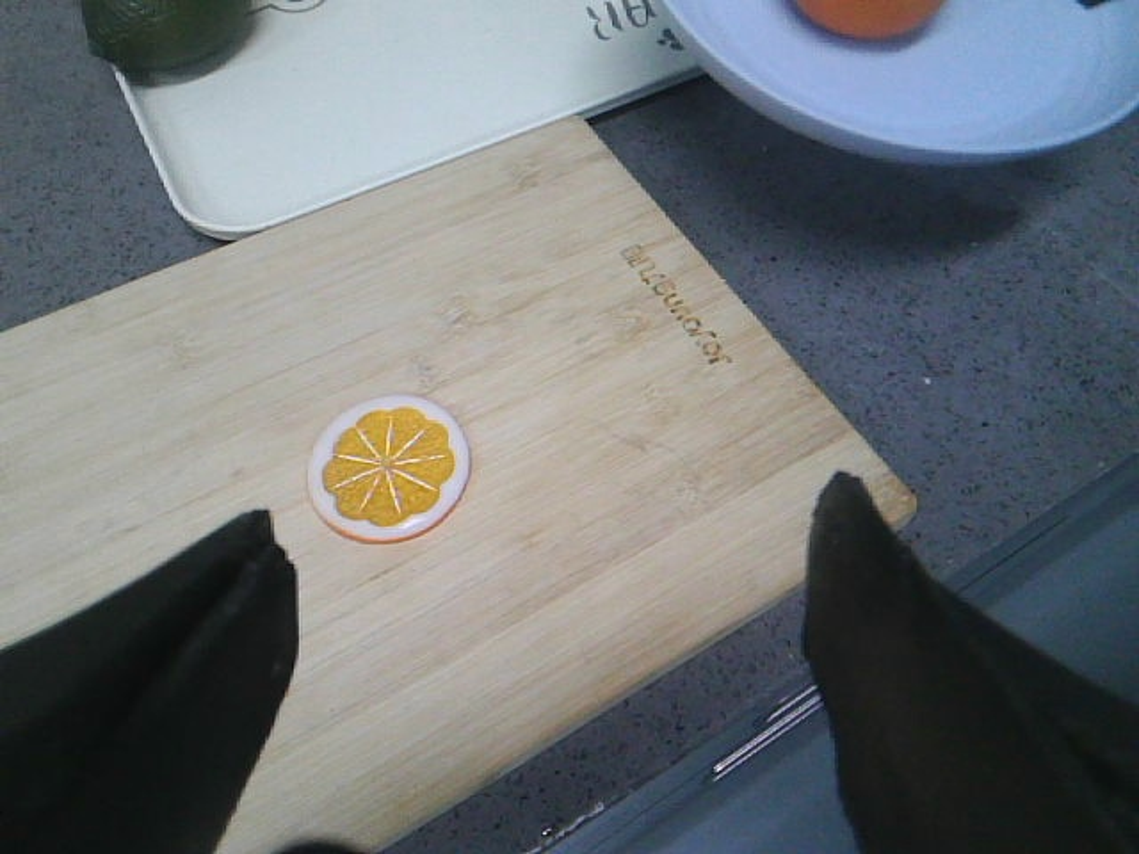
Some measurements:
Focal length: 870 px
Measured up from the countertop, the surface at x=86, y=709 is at 0.22 m.
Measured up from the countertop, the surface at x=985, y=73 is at 0.04 m.
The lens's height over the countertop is 0.29 m.
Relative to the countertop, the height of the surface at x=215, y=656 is 0.21 m.
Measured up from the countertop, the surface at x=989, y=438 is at 0.00 m.
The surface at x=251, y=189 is 0.00 m above the countertop.
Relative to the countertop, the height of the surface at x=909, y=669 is 0.20 m.
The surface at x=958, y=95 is 0.04 m above the countertop.
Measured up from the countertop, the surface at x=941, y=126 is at 0.04 m.
